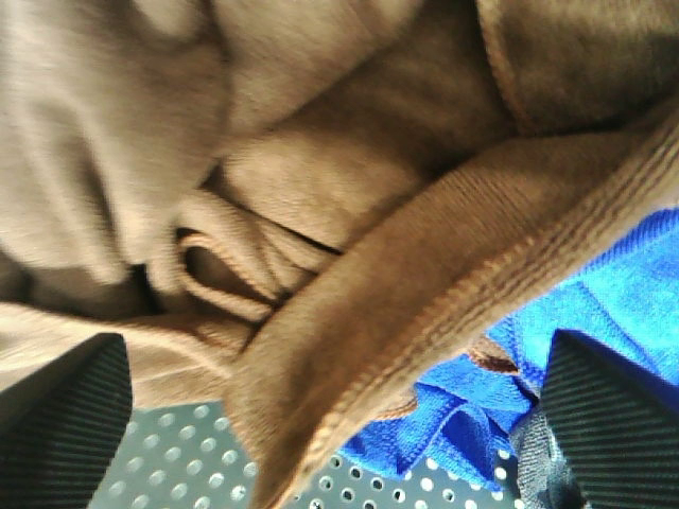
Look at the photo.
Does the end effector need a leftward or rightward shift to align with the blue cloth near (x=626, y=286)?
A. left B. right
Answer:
B
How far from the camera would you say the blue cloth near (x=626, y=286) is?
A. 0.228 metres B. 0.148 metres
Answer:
B
